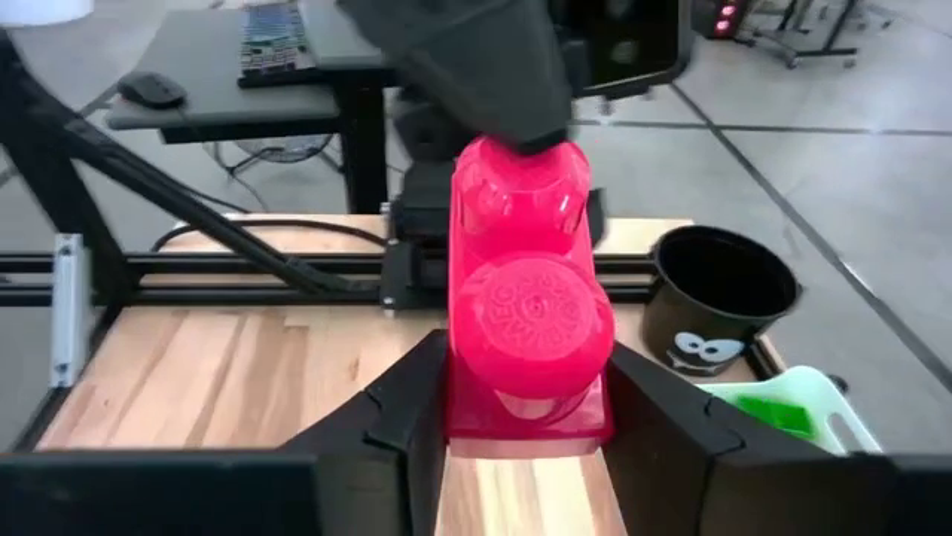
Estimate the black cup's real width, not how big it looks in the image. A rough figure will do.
about 17 centimetres

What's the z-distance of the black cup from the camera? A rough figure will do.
about 57 centimetres

